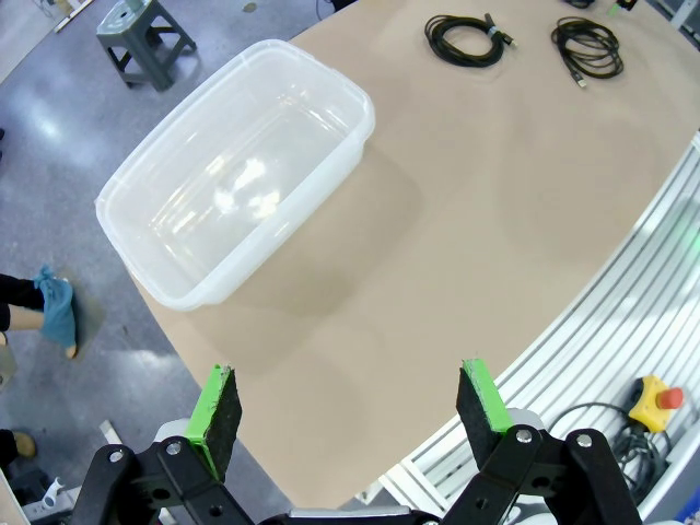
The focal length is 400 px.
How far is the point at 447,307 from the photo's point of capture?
1.583 feet

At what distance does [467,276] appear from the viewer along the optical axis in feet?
1.602

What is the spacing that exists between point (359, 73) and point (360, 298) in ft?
1.146

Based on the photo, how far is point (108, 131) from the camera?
1.676m

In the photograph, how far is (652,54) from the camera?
54.5 centimetres

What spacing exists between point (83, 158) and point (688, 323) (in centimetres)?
240.4

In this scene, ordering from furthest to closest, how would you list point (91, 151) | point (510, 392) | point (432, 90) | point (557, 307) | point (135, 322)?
1. point (91, 151)
2. point (135, 322)
3. point (510, 392)
4. point (432, 90)
5. point (557, 307)

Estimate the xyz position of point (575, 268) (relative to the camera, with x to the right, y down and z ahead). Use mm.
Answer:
(309, -3, 477)

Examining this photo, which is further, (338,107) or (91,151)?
(91,151)

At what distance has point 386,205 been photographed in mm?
517

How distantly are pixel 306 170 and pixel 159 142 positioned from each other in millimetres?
203

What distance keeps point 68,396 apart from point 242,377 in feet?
5.049

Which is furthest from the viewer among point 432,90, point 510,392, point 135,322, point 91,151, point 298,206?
point 91,151

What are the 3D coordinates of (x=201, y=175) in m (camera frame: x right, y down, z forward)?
(-0.209, -0.136, 0.530)

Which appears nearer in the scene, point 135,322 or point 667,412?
point 667,412

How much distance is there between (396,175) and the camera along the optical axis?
0.525 metres

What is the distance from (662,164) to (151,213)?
2.660 feet

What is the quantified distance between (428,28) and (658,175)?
0.455 m

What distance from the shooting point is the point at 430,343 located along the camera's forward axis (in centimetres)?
47.5

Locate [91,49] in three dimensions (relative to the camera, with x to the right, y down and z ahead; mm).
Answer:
(-1626, -1399, 1853)

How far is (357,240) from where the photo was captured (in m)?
0.510

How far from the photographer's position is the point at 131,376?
142.3 cm

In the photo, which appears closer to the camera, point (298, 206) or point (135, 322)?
point (298, 206)
